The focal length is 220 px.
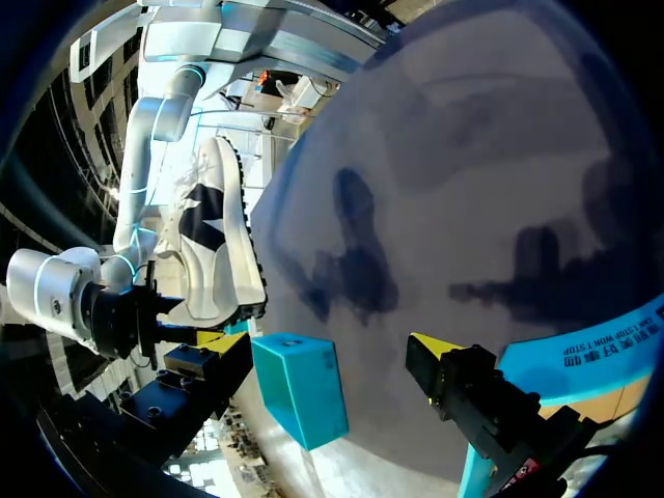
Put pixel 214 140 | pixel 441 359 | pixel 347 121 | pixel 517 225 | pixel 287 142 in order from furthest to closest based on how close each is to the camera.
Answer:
pixel 287 142
pixel 347 121
pixel 214 140
pixel 517 225
pixel 441 359

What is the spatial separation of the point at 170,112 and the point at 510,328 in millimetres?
799

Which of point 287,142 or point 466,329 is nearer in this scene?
point 466,329

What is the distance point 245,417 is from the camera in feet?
21.630

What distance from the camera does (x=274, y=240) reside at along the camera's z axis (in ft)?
2.792

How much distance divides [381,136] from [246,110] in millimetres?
3053

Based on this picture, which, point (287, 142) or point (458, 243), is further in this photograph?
point (287, 142)

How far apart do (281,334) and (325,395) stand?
1.080 ft

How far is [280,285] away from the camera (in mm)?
813

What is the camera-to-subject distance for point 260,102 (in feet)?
7.944

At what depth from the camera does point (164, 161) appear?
1519mm

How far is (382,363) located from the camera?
39.3cm

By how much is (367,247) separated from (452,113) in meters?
0.297

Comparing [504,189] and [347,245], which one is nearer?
[504,189]

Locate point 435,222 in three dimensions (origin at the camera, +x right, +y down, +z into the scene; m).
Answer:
(0.160, -0.048, 0.304)

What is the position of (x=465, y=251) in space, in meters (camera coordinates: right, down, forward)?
(0.188, -0.004, 0.265)

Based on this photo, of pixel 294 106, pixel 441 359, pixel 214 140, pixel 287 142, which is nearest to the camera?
pixel 441 359

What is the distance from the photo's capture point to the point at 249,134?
3.097 m

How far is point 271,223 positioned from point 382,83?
2.222 ft

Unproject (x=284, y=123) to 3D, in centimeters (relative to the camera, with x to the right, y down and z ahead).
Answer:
(-66.5, -191.6, 277.5)

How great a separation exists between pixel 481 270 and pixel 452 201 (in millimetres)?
106

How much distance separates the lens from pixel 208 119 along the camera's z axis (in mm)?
2783

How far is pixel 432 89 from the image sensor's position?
0.270 metres
